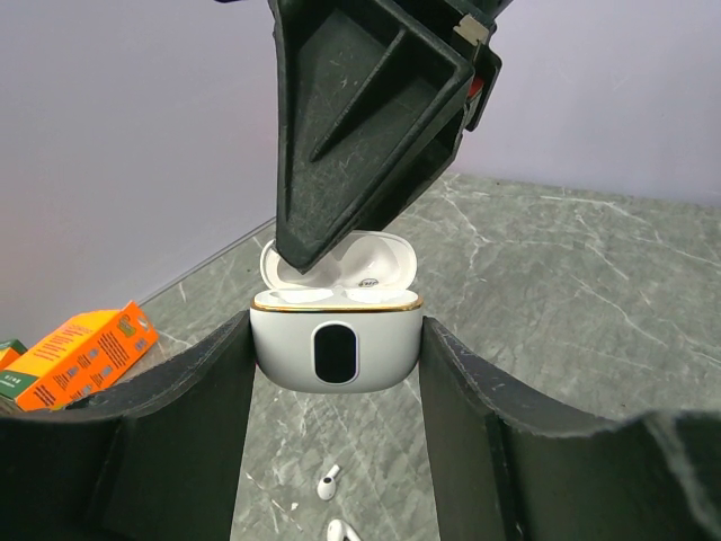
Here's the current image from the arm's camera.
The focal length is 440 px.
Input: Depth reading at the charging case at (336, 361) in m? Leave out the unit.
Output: 0.130
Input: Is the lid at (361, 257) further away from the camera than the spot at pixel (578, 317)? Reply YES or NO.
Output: NO
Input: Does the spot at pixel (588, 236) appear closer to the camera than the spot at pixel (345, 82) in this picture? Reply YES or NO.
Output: NO
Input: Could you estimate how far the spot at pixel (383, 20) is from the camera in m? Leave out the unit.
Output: 0.132
